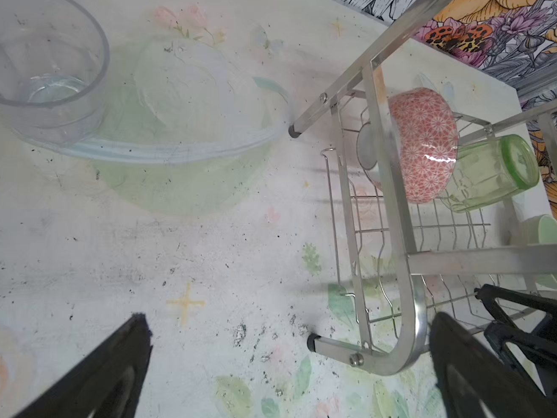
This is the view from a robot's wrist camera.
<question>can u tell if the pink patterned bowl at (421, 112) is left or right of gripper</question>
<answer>right</answer>
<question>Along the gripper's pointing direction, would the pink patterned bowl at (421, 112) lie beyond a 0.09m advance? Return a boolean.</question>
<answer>True</answer>
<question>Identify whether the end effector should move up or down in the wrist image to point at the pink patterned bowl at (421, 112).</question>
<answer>up</answer>
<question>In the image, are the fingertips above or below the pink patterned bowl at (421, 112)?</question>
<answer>Below</answer>
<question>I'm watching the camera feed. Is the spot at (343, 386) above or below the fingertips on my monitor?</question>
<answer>Below</answer>
